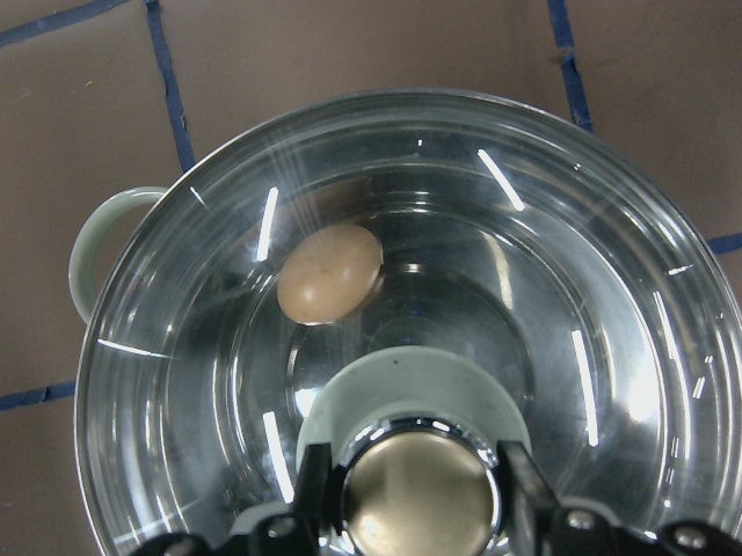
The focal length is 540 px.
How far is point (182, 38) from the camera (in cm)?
34.0
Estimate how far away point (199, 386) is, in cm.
24.0
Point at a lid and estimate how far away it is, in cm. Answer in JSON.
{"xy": [535, 261], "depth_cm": 24.5}
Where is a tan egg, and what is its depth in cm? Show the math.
Pixel: (328, 277)
Endpoints: (288, 316), (371, 233)
Size in the image = sqrt((371 - 288)^2 + (316 - 233)^2) = 117 px
Real size: about 5.9 cm
Distance = focal length * real size / size in the image = 540 * 5.9 / 117 = 27.2 cm
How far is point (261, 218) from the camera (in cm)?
22.3
